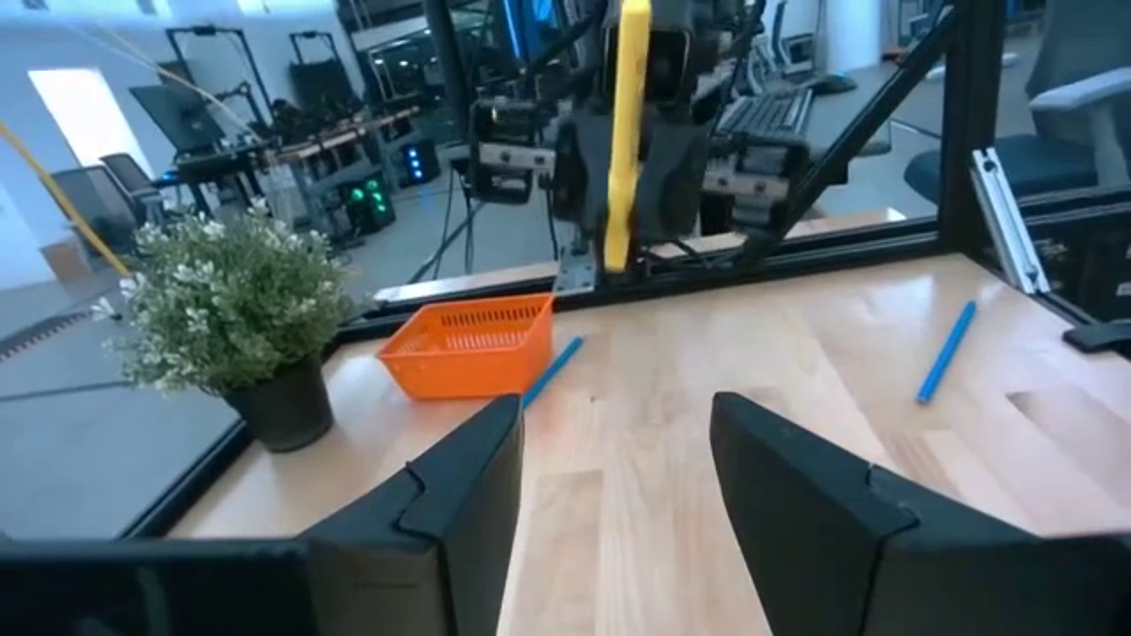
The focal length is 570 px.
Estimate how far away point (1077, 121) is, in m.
1.48
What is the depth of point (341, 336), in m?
0.73
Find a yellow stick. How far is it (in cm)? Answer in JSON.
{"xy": [68, 205], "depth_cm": 95.4}
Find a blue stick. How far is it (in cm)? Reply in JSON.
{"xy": [967, 310], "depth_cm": 49.4}
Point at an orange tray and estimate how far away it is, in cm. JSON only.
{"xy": [442, 363], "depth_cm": 52.8}
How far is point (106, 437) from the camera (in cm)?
249.8
